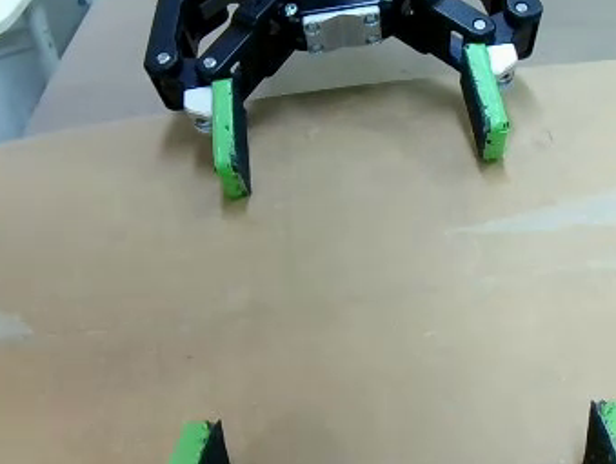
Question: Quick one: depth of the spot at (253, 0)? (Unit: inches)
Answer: Approx. 9.3in

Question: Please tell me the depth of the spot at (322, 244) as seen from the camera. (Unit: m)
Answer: Approx. 0.198m

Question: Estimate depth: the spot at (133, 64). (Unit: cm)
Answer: Approx. 55.3cm

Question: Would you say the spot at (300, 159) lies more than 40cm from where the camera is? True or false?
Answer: False

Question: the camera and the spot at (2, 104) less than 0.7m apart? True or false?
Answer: False

